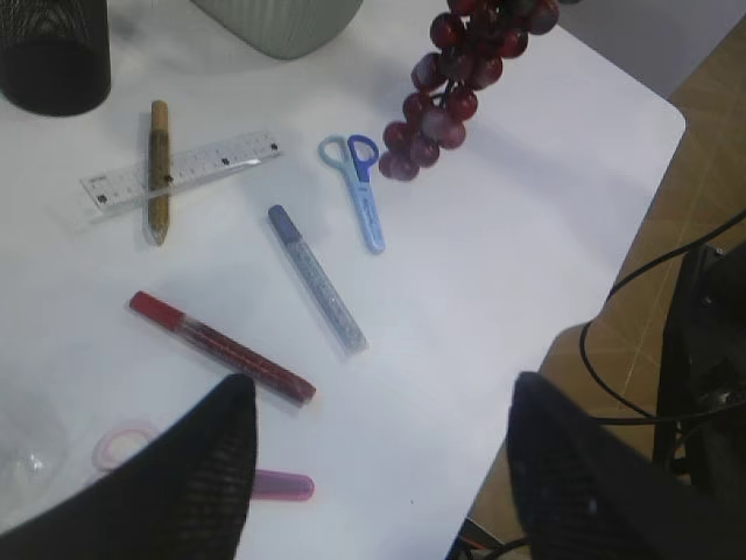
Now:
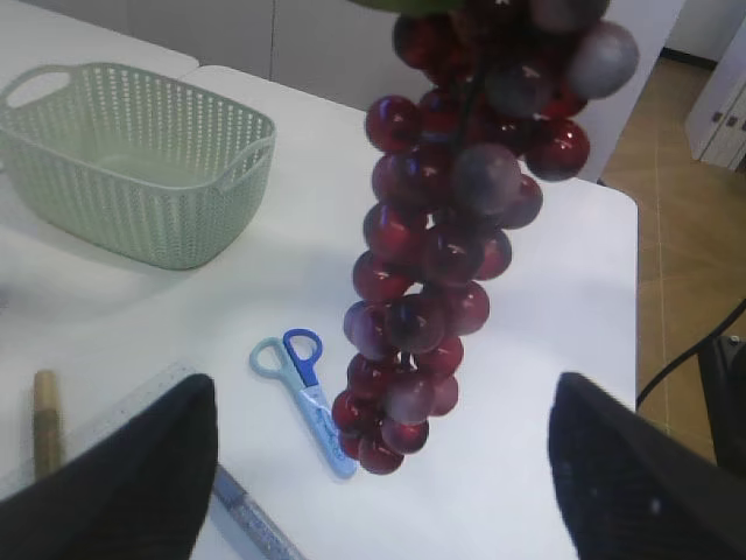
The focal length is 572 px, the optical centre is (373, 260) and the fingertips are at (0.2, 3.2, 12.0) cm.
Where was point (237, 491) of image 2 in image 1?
[294, 232]
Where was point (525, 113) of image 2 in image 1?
out of view
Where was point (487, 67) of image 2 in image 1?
out of view
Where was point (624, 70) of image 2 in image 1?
out of view
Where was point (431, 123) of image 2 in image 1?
out of view
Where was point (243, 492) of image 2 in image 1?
[298, 235]
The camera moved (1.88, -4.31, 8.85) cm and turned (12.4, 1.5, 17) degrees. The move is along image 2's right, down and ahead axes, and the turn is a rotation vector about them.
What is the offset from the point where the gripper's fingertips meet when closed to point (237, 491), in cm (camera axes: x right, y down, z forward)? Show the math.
Match in image 1: (294, 232)
Lens distortion: small
With the camera's turn undone = (294, 232) rotated by (-12.4, -1.5, -17) degrees = (291, 382)
Parallax in y = 382 - 491 = -109 px
Pixels from centre = 382 - 260 = 122 px
Depth = (focal length × move down - pixels from centre × move ahead) / parallax = (572 × (-4.31) - 122 × 8.85) / (-109) = (-2465.32 - 1079.7) / (-109) = -3545.02 / (-109) = 32.5 cm
Right of the camera ≈ -7.7 cm
Down from the camera ≈ 13.0 cm
Offset = (right, down, depth) - fingertips = (-7.7, 13.0, 32.5) - (0.2, 3.2, 12.0) = (-7.9, 9.8, 20.5) cm
Between the fingers? no
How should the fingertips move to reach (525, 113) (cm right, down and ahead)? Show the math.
Match in image 1: out of view, so can't triangulate
Depth by eye ≈ 14.9 cm
Right of the camera = (x - centre x) × depth / focal length = (525 - 373) × 14.9 / 572 = 4.0 cm
Down from the camera = (y - centre y) × depth / focal length = (113 - 260) × 14.9 / 572 = -3.8 cm
Offset = (right, down, depth) - fingertips = (4.0, -3.8, 14.9) - (0.2, 3.2, 12.0) = (3.8, -7.0, 2.9) cm
Between the fingers? no
